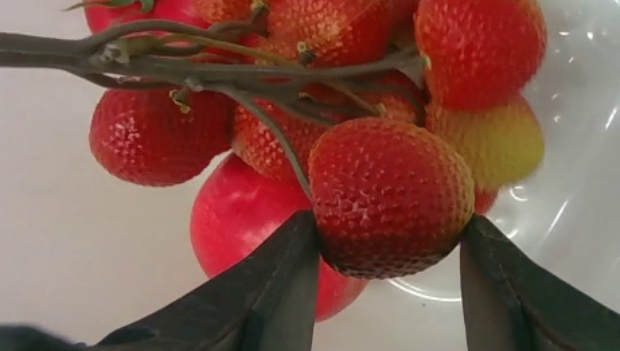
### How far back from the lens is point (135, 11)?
9.0 inches, roughly.

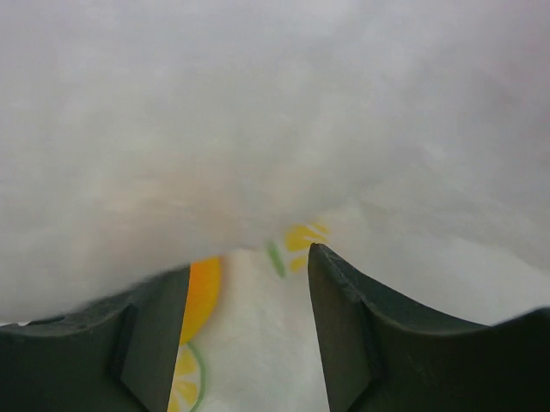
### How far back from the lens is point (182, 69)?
12.1 inches, roughly.

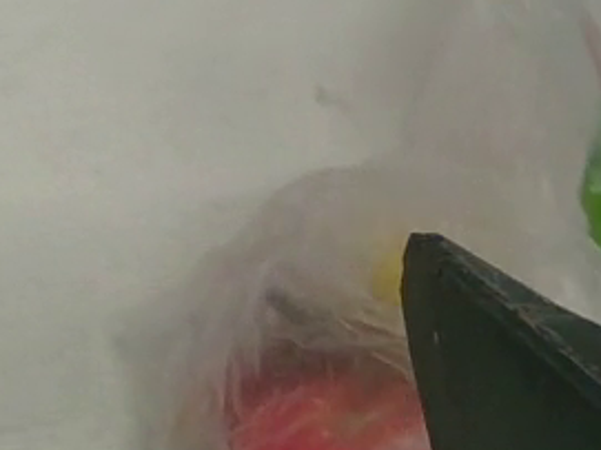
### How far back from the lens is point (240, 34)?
20.2 inches, roughly.

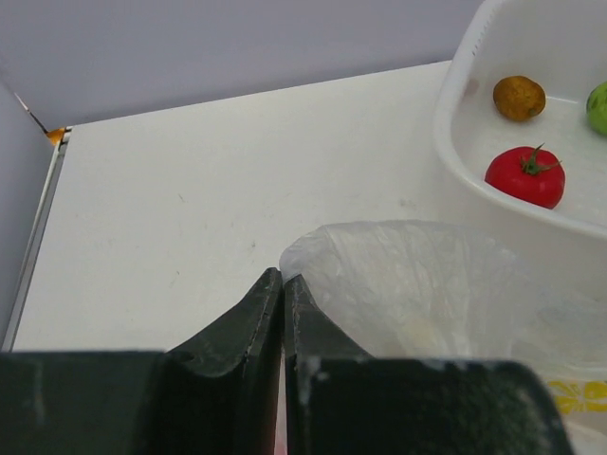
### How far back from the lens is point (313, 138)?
23.2 inches, roughly.

